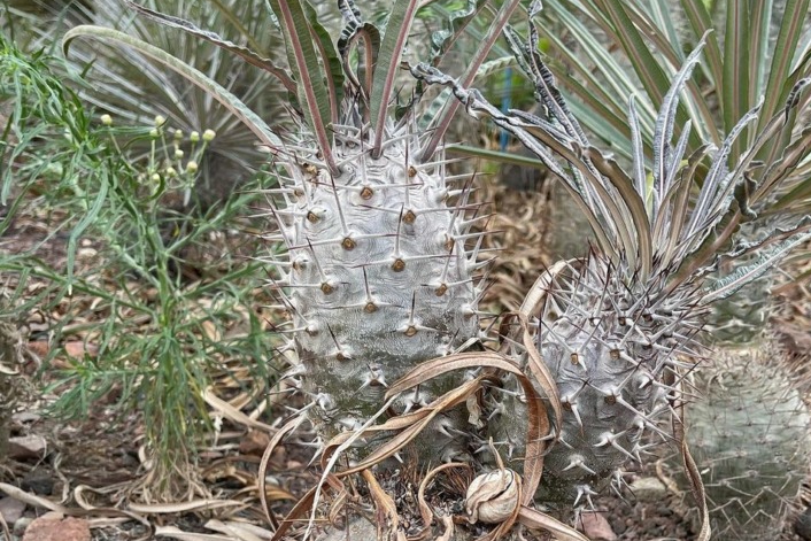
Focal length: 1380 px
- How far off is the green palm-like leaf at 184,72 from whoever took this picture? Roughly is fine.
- roughly 91 centimeters
